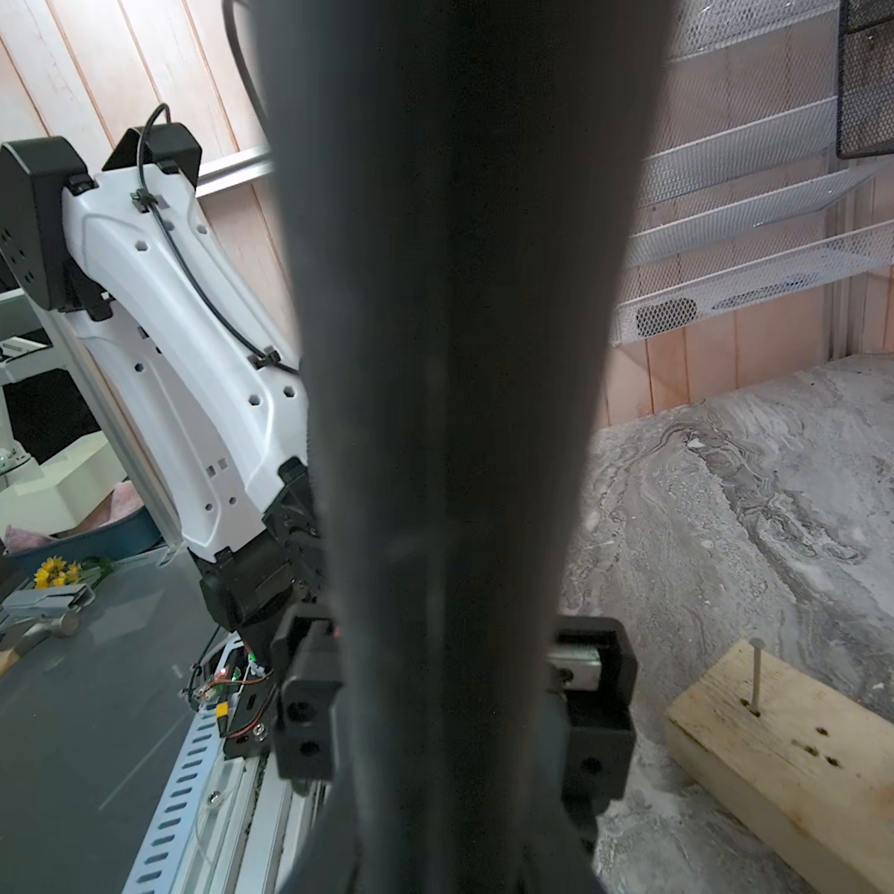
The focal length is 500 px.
- How much should the claw move across and up or down to aim at the wooden block near (840, 774) in millimeters?
- Right: 205 millimeters, then down: 171 millimeters.
- fingertips to the nail near (755, 675) under 400 millimeters? Yes or no?
- Yes.
- How far must I push the gripper forward so the fingertips line up with the wooden block near (840, 774) in millimeters?
- 98 millimeters.
